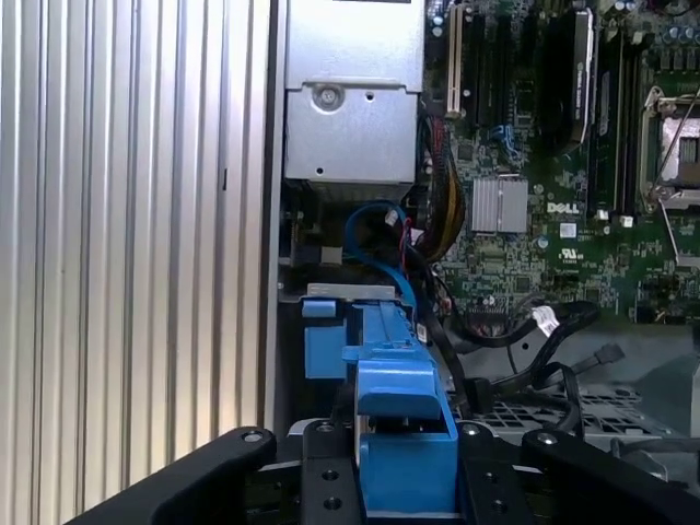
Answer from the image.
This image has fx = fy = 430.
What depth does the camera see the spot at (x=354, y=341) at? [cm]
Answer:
roughly 22.4 cm
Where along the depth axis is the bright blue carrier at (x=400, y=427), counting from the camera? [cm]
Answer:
roughly 10.7 cm
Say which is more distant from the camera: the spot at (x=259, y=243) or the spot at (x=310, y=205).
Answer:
the spot at (x=259, y=243)
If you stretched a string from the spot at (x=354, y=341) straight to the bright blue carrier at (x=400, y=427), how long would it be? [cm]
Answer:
roughly 11.8 cm
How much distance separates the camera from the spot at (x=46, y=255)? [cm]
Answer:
roughly 37.5 cm
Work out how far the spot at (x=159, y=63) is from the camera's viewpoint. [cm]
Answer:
roughly 37.2 cm
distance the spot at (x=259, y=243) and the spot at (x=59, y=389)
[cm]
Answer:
roughly 22.1 cm
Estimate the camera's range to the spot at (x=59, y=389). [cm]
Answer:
roughly 38.0 cm
